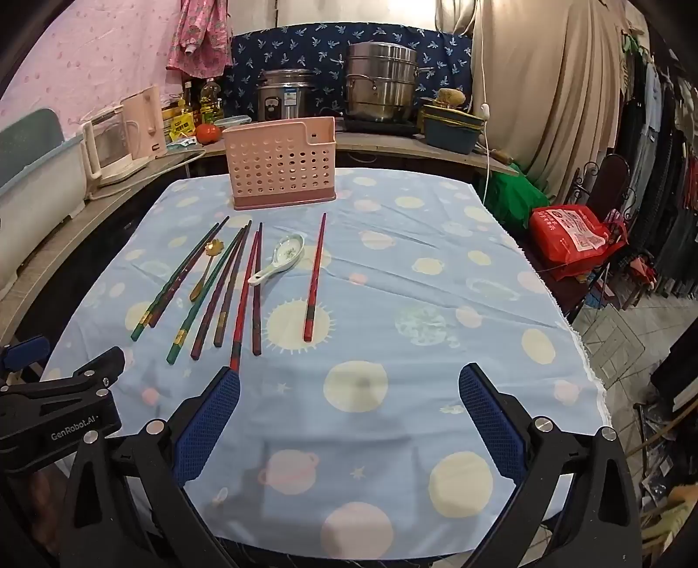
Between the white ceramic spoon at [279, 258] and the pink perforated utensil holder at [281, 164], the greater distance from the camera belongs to the pink perforated utensil holder.
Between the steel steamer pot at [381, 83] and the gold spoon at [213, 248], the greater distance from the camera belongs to the steel steamer pot.
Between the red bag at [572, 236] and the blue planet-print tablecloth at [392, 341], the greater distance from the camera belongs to the red bag.
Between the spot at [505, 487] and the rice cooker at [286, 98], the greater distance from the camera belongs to the rice cooker at [286, 98].
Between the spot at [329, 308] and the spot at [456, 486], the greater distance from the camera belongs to the spot at [329, 308].
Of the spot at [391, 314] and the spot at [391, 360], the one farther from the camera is the spot at [391, 314].
